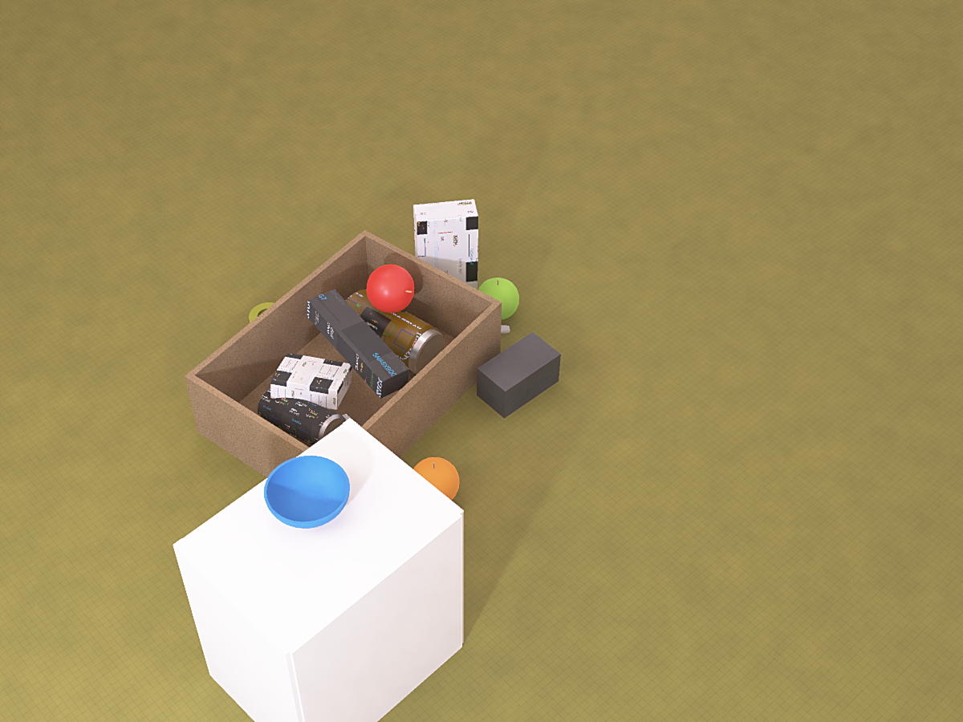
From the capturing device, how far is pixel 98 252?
211.6 cm

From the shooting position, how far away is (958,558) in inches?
67.87

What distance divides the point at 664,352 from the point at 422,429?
0.400 meters

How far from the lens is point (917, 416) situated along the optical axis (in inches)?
74.54

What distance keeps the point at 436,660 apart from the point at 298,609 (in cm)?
30.6

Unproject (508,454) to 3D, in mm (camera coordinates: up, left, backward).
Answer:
(-133, -38, -1837)

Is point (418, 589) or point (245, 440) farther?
point (245, 440)

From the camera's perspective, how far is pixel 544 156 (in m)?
2.300

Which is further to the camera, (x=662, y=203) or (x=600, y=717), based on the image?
(x=662, y=203)

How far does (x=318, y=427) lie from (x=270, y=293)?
394mm

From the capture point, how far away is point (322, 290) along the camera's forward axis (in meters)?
1.941

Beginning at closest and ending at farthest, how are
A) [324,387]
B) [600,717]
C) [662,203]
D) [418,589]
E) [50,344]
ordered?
[418,589]
[600,717]
[324,387]
[50,344]
[662,203]

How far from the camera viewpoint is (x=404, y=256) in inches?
76.38

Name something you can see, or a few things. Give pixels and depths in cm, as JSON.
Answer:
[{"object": "bowl", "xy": [306, 491], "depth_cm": 143.7}]

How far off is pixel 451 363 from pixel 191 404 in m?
0.369

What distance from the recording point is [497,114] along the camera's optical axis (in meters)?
2.382

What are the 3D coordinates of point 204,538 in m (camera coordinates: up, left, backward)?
(-0.192, 0.299, -1.397)

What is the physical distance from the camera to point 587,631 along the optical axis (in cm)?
164.2
